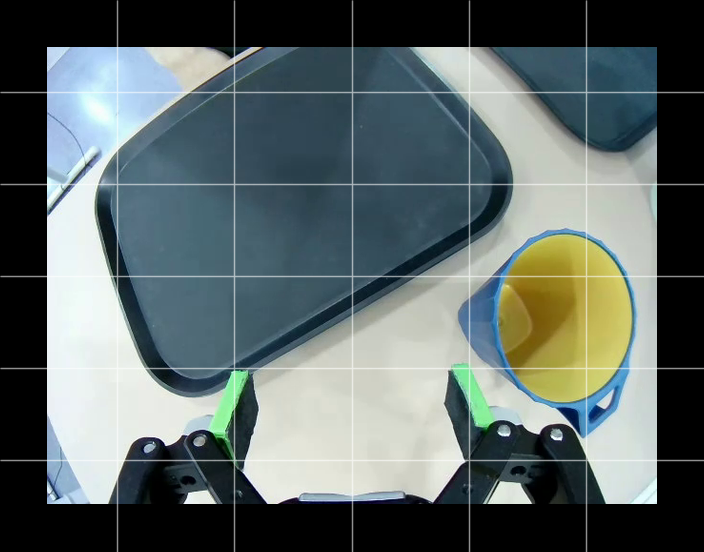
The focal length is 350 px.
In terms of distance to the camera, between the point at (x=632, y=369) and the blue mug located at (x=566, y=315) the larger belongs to the point at (x=632, y=369).
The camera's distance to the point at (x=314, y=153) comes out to 27 centimeters.
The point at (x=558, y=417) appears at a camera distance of 23 centimeters.
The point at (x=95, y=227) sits 29 centimeters from the camera.
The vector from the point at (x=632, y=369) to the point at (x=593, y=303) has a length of 15 centimeters.
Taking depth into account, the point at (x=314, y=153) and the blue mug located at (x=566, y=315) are 22 centimeters apart.
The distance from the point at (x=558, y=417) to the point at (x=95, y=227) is 47 centimeters.
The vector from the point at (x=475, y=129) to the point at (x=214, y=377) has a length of 29 centimeters.
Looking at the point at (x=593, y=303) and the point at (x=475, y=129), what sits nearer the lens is the point at (x=593, y=303).
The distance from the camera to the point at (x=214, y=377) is 26 centimeters.
